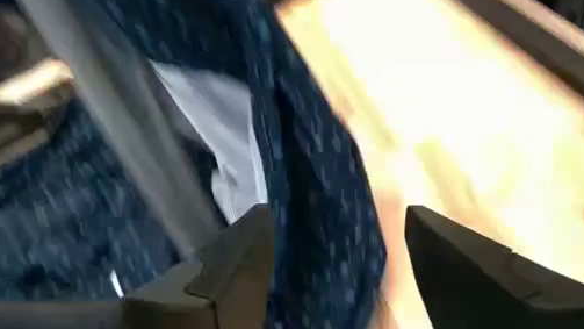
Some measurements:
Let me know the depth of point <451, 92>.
0.301 metres

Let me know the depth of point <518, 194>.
0.236 metres

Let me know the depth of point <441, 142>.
0.278 metres

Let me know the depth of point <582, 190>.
0.224 metres

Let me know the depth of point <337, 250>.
0.231 metres

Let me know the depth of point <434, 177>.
0.265 metres

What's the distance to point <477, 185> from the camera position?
0.250 metres

